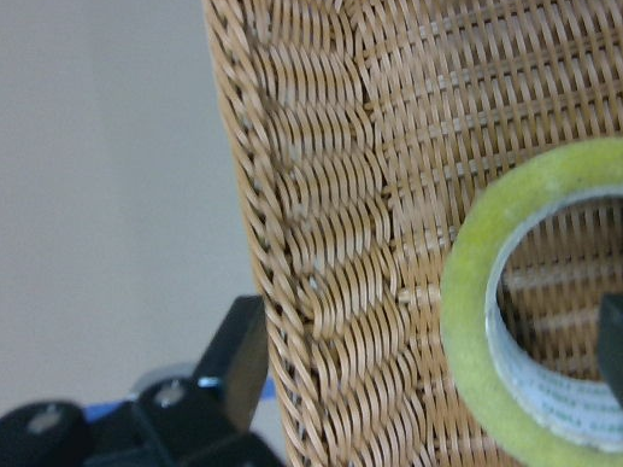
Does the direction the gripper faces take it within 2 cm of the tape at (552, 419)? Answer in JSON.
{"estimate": false}
